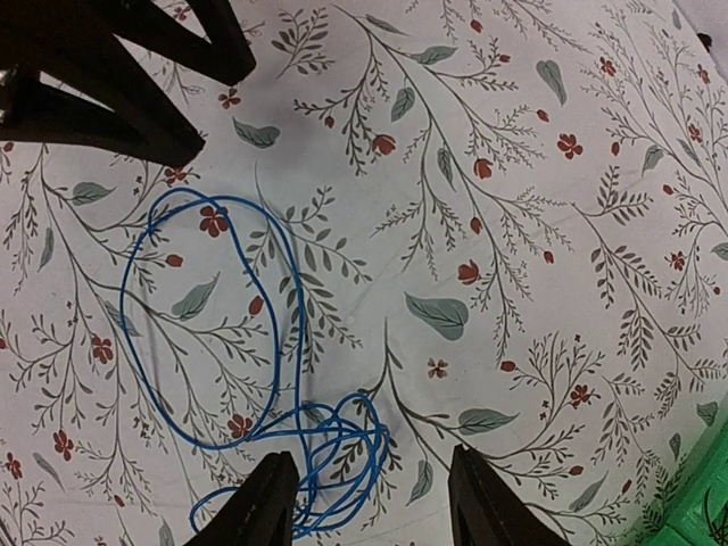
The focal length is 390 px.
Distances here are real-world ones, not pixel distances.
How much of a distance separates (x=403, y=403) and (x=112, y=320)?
0.521 ft

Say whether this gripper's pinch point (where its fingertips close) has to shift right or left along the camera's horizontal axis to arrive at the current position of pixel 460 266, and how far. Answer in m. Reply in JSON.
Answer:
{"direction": "right", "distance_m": 0.045}

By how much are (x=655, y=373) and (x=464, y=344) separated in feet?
0.45

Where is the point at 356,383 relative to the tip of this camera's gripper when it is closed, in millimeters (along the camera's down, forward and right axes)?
(2, 88, -6)

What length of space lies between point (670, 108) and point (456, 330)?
0.763ft

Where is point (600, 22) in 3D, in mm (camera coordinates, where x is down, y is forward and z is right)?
(-182, 207, 172)

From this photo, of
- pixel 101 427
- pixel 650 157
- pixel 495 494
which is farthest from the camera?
pixel 650 157

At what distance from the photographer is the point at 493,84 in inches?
7.74

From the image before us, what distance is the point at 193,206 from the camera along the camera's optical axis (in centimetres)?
18.3

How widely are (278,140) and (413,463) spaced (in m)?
0.18

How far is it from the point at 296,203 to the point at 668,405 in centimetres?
26.1

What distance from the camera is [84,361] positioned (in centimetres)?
17.3

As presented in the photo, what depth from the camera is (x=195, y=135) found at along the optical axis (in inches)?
3.99

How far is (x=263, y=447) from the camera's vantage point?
176mm

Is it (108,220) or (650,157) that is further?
(650,157)

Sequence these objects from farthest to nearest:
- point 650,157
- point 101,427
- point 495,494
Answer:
point 650,157 > point 101,427 > point 495,494

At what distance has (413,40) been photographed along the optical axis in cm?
19.6

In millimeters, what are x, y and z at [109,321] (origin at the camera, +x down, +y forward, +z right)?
(27, 176, -137)

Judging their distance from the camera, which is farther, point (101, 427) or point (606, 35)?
point (606, 35)

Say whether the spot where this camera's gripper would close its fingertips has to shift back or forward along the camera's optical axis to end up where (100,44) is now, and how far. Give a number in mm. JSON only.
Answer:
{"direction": "back", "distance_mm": 27}

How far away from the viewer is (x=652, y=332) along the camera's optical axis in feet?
0.63

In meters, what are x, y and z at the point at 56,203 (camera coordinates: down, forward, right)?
(-0.040, 0.178, -0.185)

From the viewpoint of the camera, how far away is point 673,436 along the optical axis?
7.39 inches

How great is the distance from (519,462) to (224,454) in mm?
156

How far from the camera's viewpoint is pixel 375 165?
18.9 centimetres

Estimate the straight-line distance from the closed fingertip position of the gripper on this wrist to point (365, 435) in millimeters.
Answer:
90

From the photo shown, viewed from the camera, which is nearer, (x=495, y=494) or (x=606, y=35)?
(x=495, y=494)
